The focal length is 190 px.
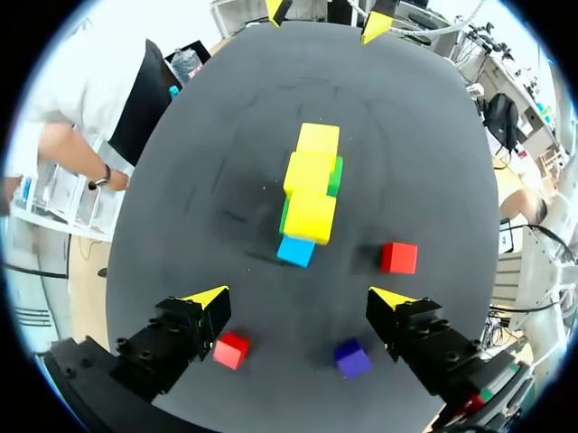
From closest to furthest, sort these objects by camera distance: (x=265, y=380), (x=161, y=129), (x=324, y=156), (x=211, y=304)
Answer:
(x=211, y=304)
(x=324, y=156)
(x=265, y=380)
(x=161, y=129)

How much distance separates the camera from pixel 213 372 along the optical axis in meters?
0.181

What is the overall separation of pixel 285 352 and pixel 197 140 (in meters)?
0.327

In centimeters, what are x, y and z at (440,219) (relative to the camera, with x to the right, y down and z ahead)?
(19.0, -0.1, 20.2)

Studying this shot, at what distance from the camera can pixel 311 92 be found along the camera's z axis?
0.848 ft

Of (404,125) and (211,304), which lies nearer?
(211,304)

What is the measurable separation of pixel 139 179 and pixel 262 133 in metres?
0.244

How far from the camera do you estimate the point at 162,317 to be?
0.197 feet

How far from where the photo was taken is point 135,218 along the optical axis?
237 mm

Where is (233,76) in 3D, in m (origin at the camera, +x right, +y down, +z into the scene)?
(-0.131, -0.294, 0.288)

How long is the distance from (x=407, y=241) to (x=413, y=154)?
12.5 cm

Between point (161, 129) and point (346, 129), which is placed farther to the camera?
point (161, 129)

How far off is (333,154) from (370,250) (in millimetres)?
121

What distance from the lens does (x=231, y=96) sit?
272 mm

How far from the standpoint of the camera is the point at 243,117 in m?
0.256

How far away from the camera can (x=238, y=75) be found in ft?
0.943

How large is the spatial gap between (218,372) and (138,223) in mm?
262

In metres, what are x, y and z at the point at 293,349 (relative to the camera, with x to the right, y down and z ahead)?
(-0.004, 0.151, 0.185)

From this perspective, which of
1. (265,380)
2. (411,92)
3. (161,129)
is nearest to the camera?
(265,380)

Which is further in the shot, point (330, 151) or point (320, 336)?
point (320, 336)

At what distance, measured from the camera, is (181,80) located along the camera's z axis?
121.4cm

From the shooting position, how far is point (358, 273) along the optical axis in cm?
19.9

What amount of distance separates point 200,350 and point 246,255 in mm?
156
